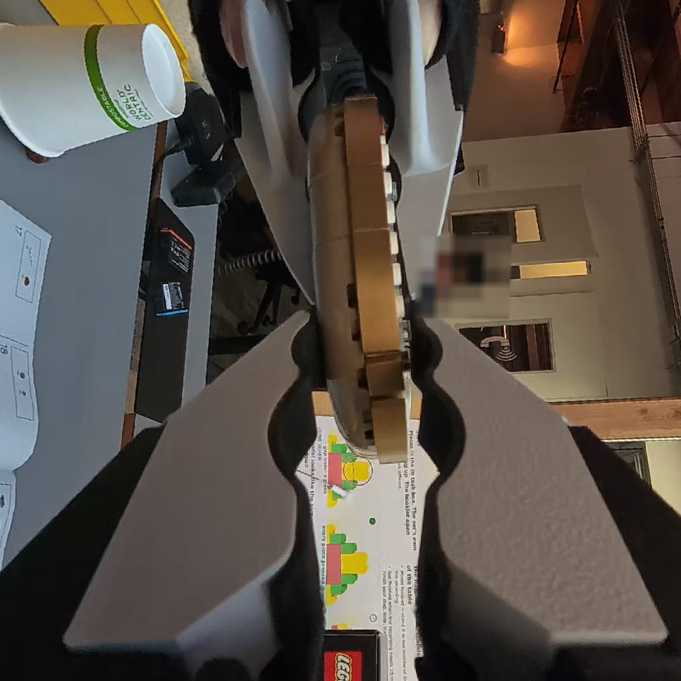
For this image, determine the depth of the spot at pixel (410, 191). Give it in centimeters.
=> That's 16.6 cm.
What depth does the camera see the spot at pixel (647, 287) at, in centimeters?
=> Roughly 471.0 cm.
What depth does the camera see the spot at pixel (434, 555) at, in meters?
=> 0.071 m or so.
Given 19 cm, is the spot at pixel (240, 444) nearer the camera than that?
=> yes
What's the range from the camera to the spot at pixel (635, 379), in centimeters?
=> Roughly 449.8 cm from the viewpoint.
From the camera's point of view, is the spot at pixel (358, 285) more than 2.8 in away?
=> yes
